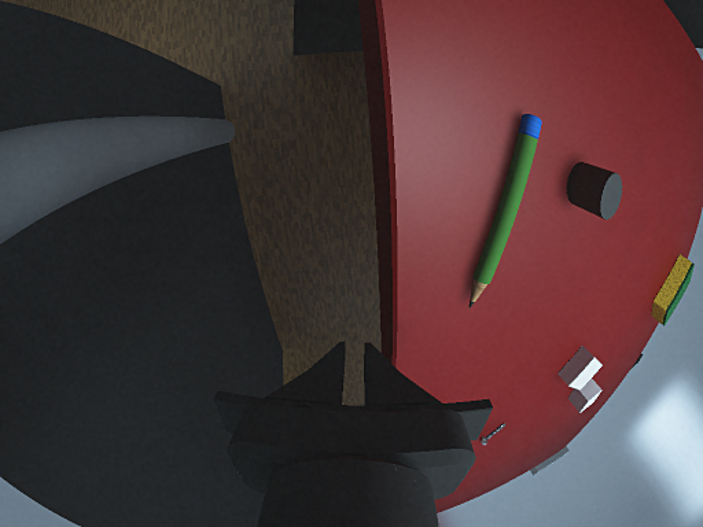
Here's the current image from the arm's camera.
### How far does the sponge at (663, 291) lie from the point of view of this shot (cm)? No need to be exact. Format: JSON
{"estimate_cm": 25}

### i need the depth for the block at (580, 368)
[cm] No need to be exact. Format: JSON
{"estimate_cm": 22}

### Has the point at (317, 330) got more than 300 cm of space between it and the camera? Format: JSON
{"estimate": false}

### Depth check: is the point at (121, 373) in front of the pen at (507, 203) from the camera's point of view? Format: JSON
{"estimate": false}

